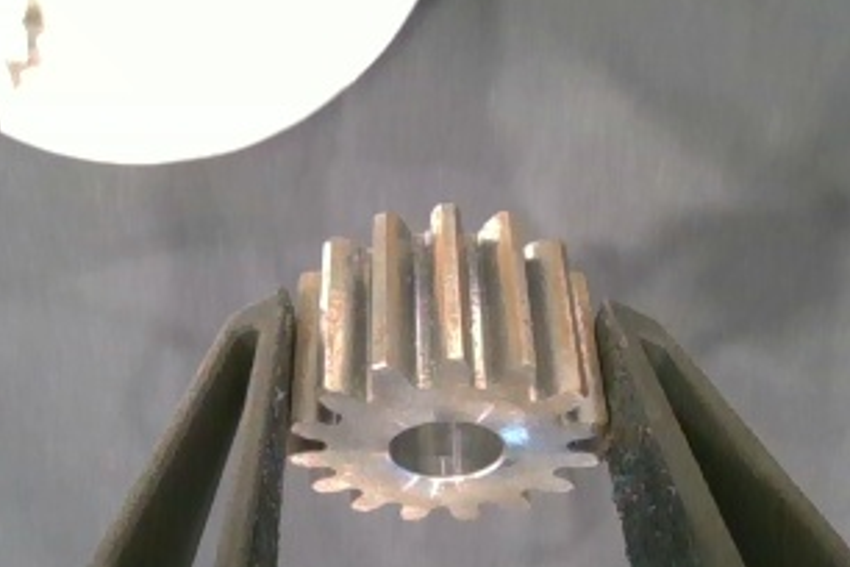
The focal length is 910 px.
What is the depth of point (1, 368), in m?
0.221
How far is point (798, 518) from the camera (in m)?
0.086
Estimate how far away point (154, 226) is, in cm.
21.2
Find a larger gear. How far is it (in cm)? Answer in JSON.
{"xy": [451, 409], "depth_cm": 11.0}
